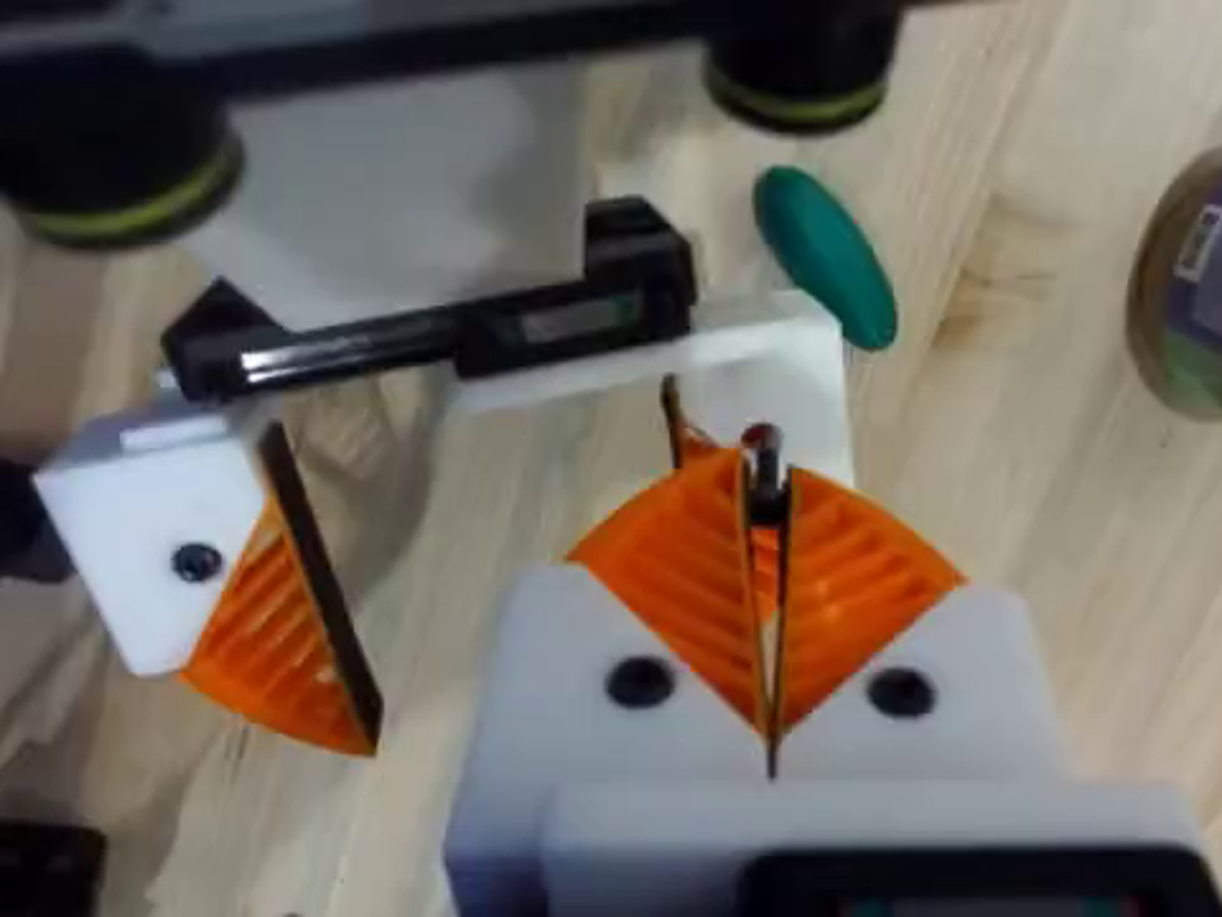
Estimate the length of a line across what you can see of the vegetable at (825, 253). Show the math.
Actual span ≈ 8.8 cm
Edges: (764, 171), (892, 342)
Span in pixels = √((892 - 764)² + (342 - 171)²) = 214 px
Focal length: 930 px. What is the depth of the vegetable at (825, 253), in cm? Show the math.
Distance from the camera = focal length × actual span / span in pixels = 930 × 8.8 / 214 = 38.2 cm
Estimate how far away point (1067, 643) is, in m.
0.511
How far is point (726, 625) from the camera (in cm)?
13.1
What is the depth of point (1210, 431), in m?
0.483
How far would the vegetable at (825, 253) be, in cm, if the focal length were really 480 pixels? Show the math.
Distance from the camera = focal length × actual span / span in pixels = 480 × 8.8 / 214 = 19.7 cm
